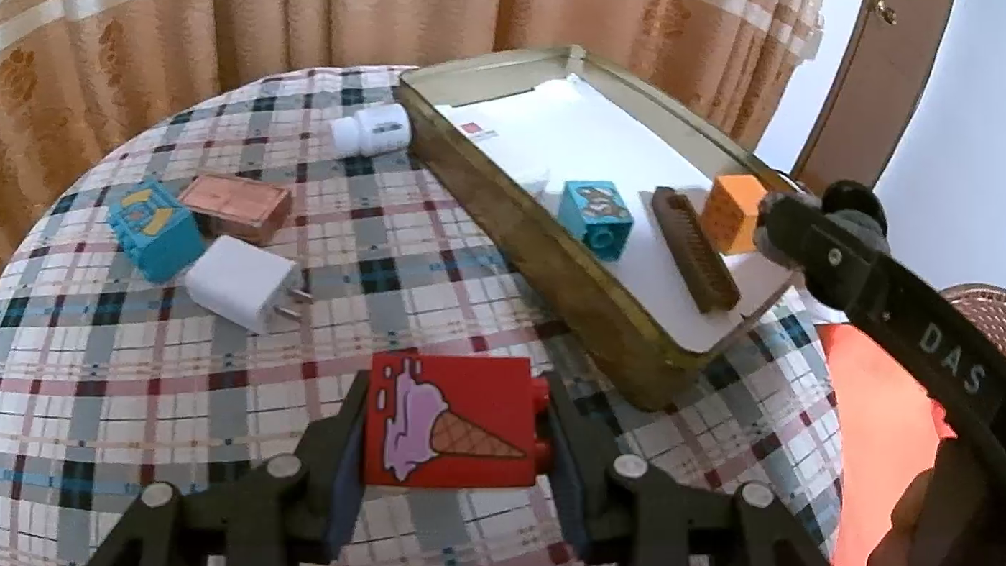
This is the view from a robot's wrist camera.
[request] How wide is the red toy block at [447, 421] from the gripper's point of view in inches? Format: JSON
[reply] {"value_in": 1.5}
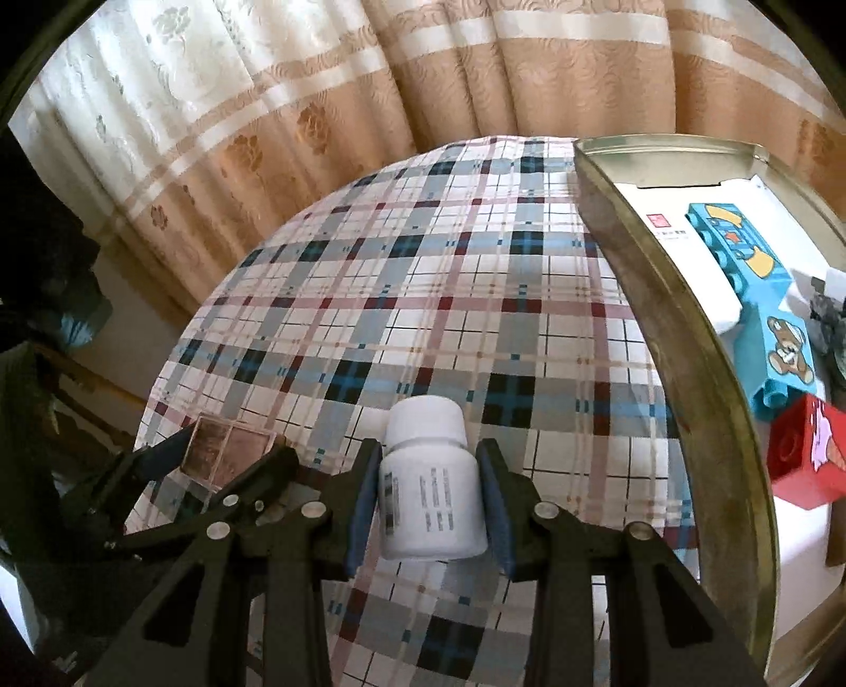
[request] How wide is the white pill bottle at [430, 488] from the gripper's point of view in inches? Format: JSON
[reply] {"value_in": 1.2}
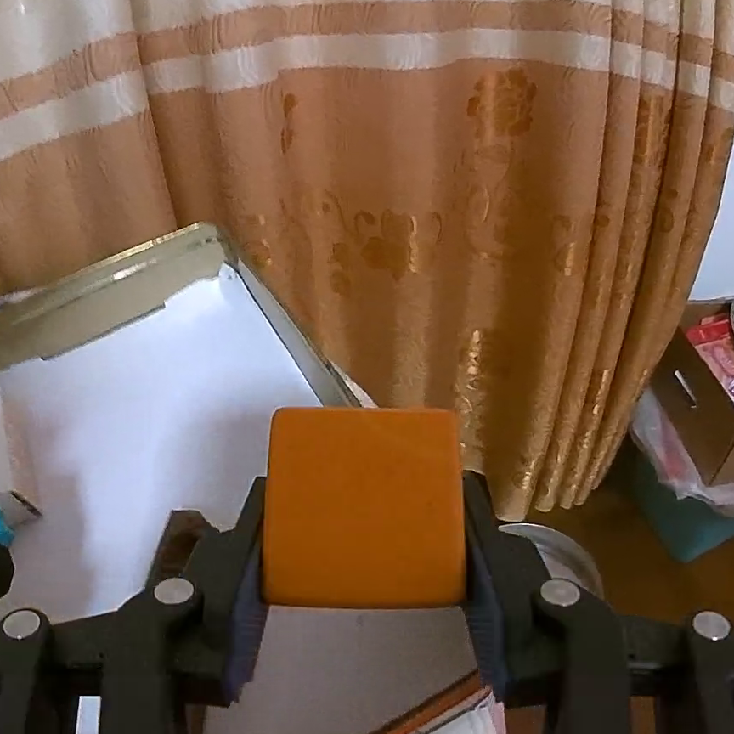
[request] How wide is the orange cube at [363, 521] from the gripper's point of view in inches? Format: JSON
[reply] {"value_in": 1.5}
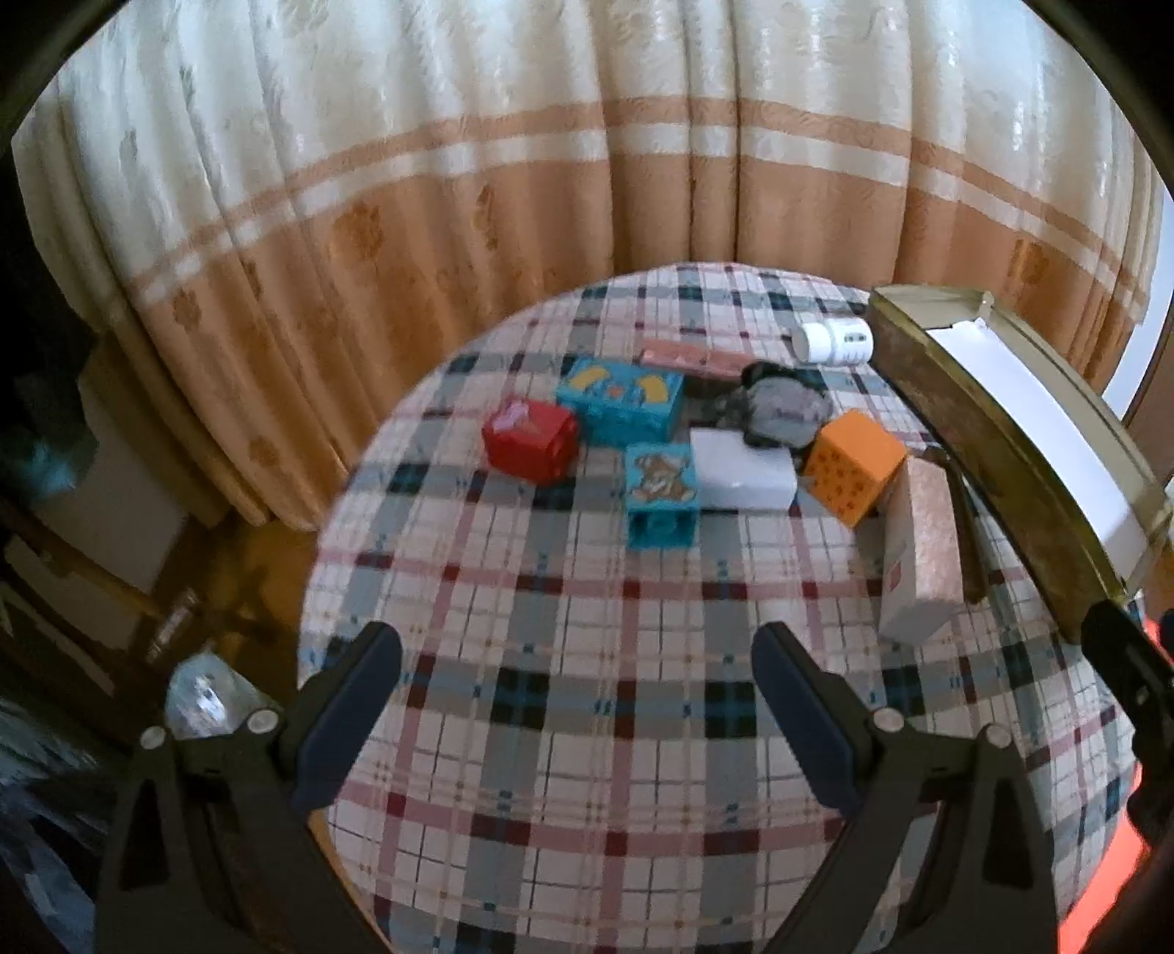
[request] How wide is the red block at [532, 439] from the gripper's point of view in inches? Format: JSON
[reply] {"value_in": 2.0}
